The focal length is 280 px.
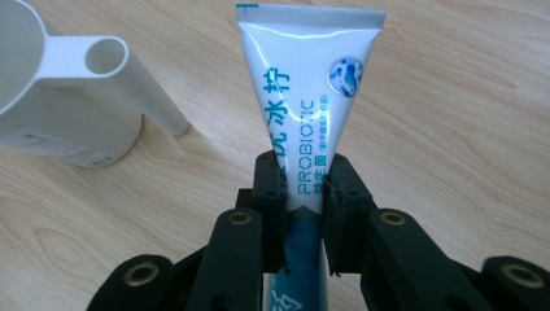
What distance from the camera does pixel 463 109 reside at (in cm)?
21.3

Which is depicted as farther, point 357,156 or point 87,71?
point 357,156

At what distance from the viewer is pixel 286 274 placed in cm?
8.8

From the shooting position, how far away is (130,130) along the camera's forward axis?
0.211 metres

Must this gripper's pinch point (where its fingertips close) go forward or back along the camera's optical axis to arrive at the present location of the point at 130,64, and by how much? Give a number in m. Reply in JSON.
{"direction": "forward", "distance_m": 0.021}

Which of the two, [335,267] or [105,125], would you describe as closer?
[335,267]

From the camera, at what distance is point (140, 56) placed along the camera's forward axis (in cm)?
24.7

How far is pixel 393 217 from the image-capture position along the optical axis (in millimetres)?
72

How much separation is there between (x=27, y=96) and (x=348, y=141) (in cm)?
19.1

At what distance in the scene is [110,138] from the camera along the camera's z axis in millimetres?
195

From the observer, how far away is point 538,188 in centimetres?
19.5

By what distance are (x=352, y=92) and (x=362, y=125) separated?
0.141 meters

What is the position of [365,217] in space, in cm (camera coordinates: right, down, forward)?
(2.4, 1.7, 7.5)

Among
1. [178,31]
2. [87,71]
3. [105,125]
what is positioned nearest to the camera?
[87,71]

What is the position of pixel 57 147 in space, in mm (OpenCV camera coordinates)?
(-129, -5, 167)

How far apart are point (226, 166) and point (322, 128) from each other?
0.464ft

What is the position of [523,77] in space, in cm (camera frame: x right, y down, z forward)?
(19.3, -6.1, 21.7)

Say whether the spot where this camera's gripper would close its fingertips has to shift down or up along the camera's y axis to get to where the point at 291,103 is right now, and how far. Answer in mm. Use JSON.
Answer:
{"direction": "up", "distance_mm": 22}

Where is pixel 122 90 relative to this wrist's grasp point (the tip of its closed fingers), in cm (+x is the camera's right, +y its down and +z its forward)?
(-8.5, -3.9, 2.9)

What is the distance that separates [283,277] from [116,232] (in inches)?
6.72

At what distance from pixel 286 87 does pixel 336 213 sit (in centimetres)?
3.8

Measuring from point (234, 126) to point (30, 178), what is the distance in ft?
0.555

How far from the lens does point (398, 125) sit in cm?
21.4

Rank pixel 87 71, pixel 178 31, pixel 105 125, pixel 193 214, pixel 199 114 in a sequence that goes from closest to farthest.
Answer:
pixel 87 71, pixel 105 125, pixel 193 214, pixel 199 114, pixel 178 31

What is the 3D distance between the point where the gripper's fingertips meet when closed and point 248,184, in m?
0.103

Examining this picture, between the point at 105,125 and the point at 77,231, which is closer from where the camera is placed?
the point at 105,125

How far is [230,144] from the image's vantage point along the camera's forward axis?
8.64 inches
